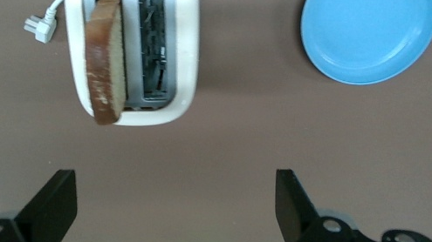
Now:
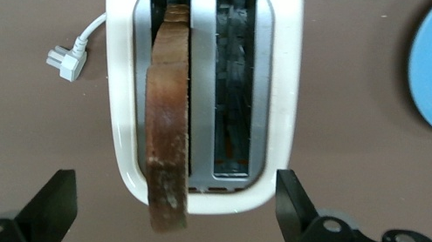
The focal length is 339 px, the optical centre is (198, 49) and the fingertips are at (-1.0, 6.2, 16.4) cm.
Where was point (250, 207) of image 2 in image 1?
[170, 119]
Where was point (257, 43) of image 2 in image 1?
[165, 8]
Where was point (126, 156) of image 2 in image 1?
[83, 88]
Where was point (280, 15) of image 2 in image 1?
out of view
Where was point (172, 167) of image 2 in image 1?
[101, 78]
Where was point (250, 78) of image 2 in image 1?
[164, 32]
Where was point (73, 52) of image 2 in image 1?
[45, 20]
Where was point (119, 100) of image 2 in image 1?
[75, 51]
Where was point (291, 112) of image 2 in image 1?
[193, 54]
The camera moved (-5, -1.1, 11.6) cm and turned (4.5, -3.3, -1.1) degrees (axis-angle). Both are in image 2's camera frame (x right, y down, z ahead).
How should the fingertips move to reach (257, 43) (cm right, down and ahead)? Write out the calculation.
In image 1: (165, 8)
Lens distortion: small
Corrected for the turn = (165, 8) rotated by (-4.5, 3.3, 1.1) degrees = (185, 34)
Parallax in x = 185 - 257 = -72 px
Pixels from centre = 185 - 198 = -13 px
Depth = (focal length * move right - pixels from centre * move ahead) / parallax = (339 * (-5) - (-13) * 11.6) / (-72) = (-1695 - (-150.8)) / (-72) = -1544.2 / (-72) = 21.4 cm
Right of the camera = (x - centre x) * depth / focal length = (257 - 198) * 21.4 / 339 = 3.7 cm
Down from the camera = (y - centre y) * depth / focal length = (43 - 49) * 21.4 / 339 = -0.4 cm
From the fingertips = (right, down, depth) - fingertips = (3.7, -0.4, 21.4) - (-1.0, 6.2, 16.4) = (4.7, -6.6, 5.0) cm
Would closing now pinch that exact spot? no
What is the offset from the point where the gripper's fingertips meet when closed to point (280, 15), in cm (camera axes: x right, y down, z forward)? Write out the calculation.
In image 1: out of view, so can't triangulate
Estimated depth ≈ 21.3 cm
Right of the camera = (x - centre x) * depth / focal length = (280 - 198) * 21.3 / 339 = 5.2 cm
Down from the camera = (y - centre y) * depth / focal length = (15 - 49) * 21.3 / 339 = -2.1 cm
From the fingertips = (right, down, depth) - fingertips = (5.2, -2.1, 21.3) - (-1.0, 6.2, 16.4) = (6.2, -8.3, 4.9) cm
Would closing now pinch that exact spot? no
